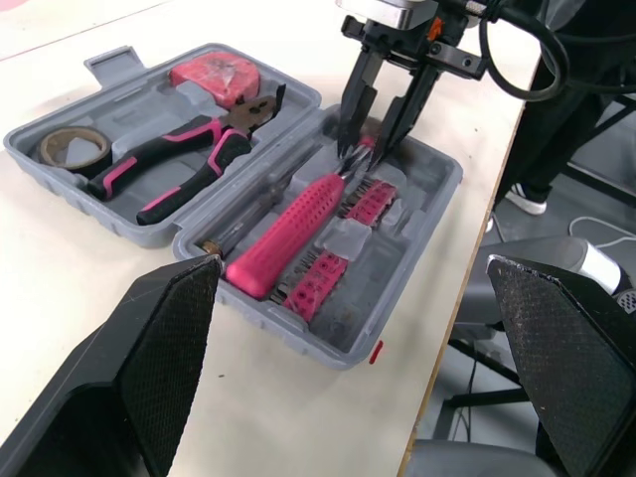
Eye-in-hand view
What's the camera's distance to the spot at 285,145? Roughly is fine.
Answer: Approx. 0.28 metres
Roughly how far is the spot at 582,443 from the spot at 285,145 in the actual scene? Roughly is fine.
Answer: Approx. 0.24 metres
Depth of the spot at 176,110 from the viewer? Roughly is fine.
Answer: Approx. 0.29 metres
